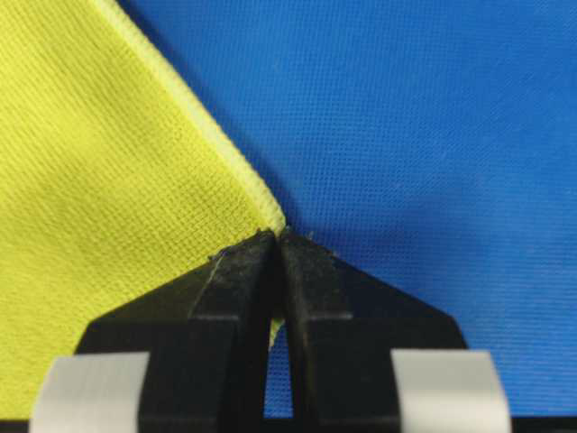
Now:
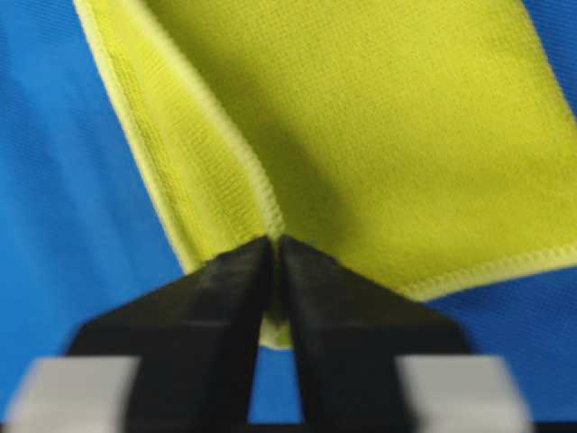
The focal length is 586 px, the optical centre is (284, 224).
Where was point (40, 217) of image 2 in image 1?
out of view
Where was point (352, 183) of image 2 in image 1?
out of view
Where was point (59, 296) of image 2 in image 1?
out of view
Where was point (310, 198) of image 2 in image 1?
out of view
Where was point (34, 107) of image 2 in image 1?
out of view
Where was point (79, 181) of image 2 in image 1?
out of view
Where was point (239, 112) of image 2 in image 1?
out of view
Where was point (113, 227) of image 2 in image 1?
out of view
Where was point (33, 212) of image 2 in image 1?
out of view
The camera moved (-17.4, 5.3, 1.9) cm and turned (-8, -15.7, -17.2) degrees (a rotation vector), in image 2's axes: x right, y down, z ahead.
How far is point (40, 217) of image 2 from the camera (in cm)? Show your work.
Same point in image 1: out of view, so can't triangulate
Depth ≈ 22.5 cm
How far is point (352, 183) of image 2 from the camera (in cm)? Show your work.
Same point in image 1: out of view, so can't triangulate
Depth ≈ 18.8 cm
